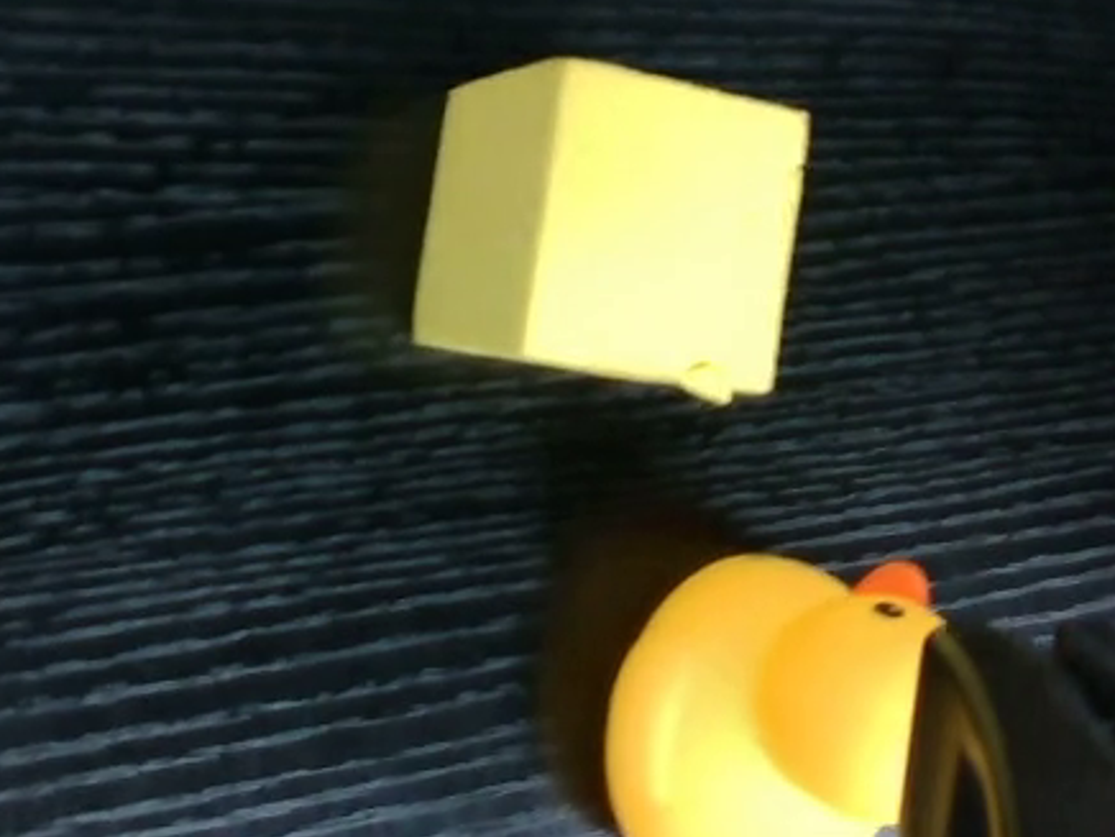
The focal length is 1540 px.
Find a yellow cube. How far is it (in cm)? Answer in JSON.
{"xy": [612, 229], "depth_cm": 18.6}
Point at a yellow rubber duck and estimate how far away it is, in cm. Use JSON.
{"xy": [753, 766], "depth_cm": 20.5}
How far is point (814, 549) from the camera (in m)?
0.24
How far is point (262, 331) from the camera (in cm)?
20.7
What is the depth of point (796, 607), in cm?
21.2
